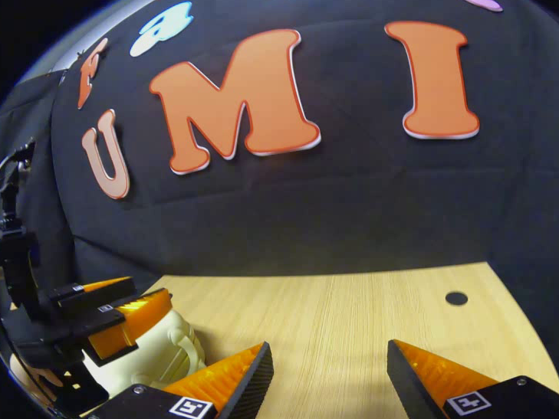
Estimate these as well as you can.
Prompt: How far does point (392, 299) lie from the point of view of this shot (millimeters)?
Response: I'd estimate 471 millimeters.

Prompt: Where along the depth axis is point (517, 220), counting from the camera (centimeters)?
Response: It's roughly 39.0 centimeters from the lens.

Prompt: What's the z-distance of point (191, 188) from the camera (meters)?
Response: Roughly 0.580 meters.

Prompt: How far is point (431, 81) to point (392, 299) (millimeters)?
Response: 529 millimeters or so.

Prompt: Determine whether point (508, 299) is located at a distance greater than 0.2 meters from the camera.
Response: yes

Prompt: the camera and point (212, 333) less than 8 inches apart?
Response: no

